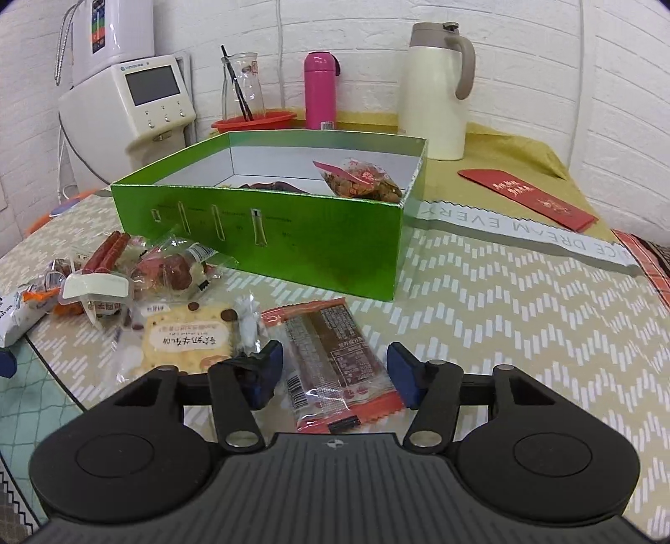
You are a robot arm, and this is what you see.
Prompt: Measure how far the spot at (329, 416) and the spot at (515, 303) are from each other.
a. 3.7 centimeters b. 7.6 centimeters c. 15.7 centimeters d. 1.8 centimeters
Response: c. 15.7 centimeters

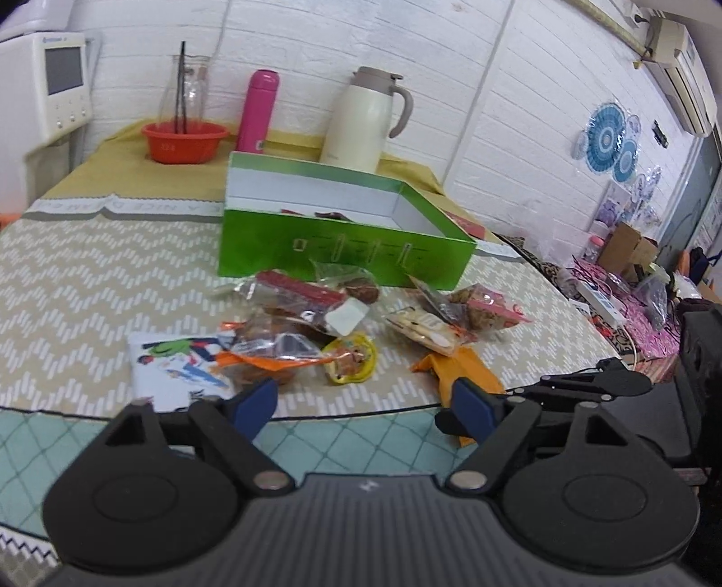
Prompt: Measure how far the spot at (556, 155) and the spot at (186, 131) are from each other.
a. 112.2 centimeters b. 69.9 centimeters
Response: a. 112.2 centimeters

